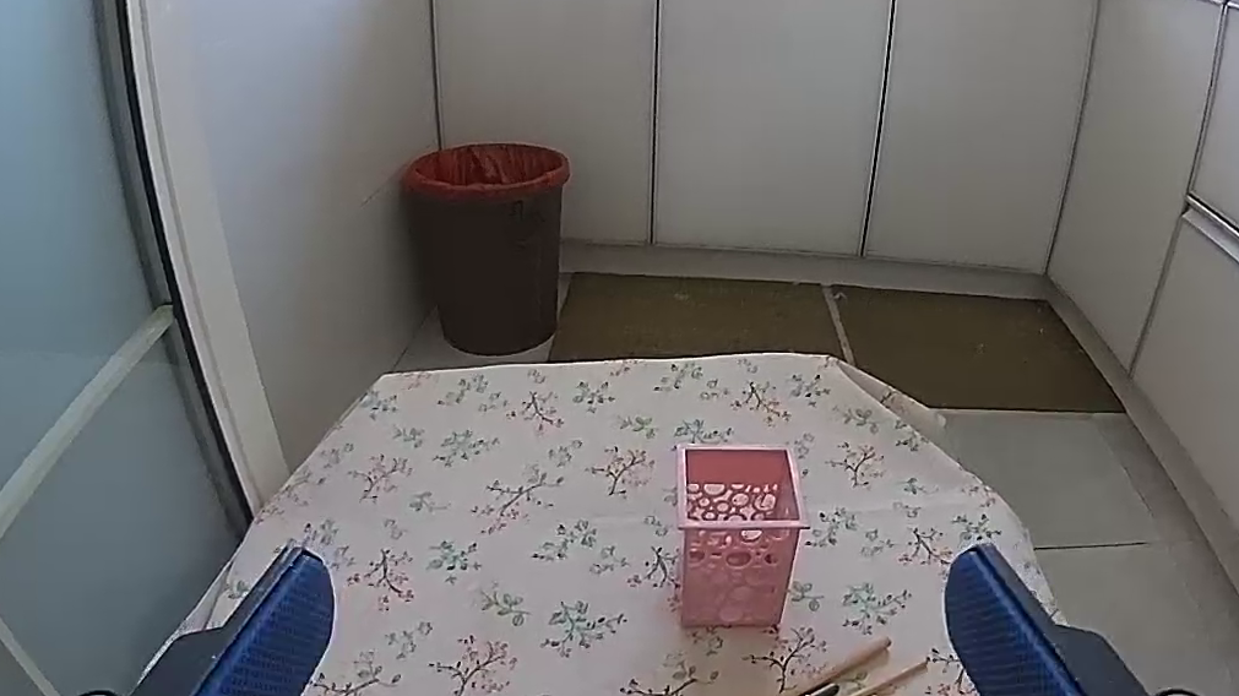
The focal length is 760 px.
Question: Is the pink holder @ (728, 565) narrow enough to go between the gripper's fingers at their full opening of 40 mm? Reply YES or NO.
Answer: NO.

Question: Toward which side of the frame must the floral cloth @ (490, 521) be moved to get to the pink holder @ (728, 565)? Say left or right.
Answer: right

